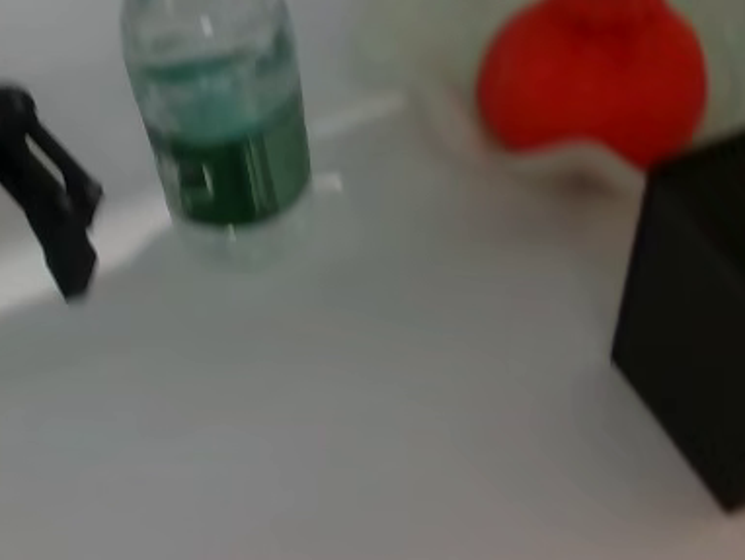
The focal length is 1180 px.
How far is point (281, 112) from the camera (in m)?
0.422
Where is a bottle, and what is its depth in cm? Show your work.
Position in the image: (203, 24)
Endpoints: (125, 63), (293, 39)
Size in the image = sqrt((293 - 125)^2 + (63 - 39)^2) = 170 px
Actual size: about 5.9 cm
Distance from the camera = focal length * actual size / size in the image = 1180 * 5.9 / 170 = 41.0 cm
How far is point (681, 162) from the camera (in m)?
0.344
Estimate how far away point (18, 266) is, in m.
0.495
